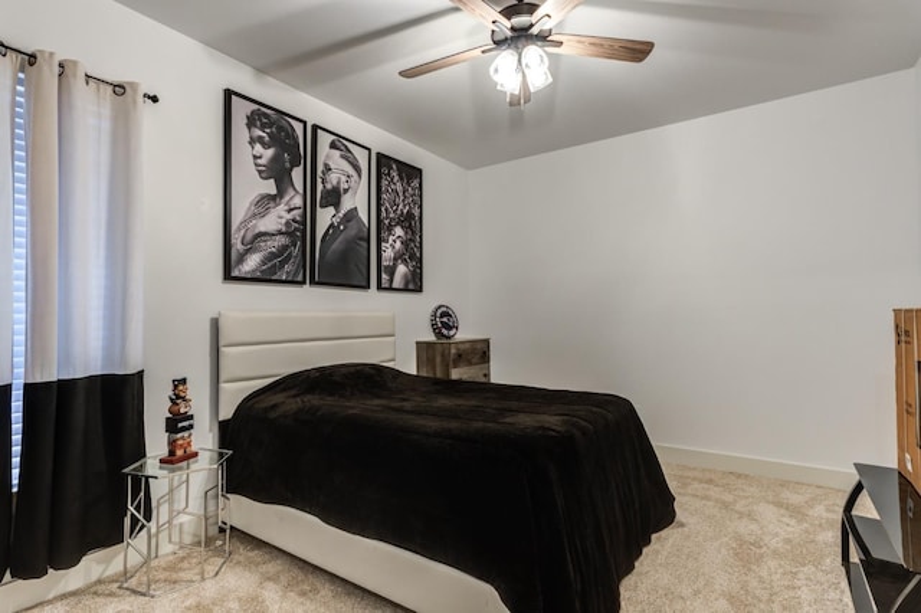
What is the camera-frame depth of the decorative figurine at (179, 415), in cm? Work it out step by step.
Edges: (185, 376), (177, 463)
Actual size parallel to the image plane ≈ 39.2 cm
Size in pixels = sqrt((185 - 177)^2 + (463 - 376)^2) = 87 px
Focal length ≈ 460 px
Distance = focal length * actual size / size in pixels = 460 * 39.2 / 87 = 207.3 cm
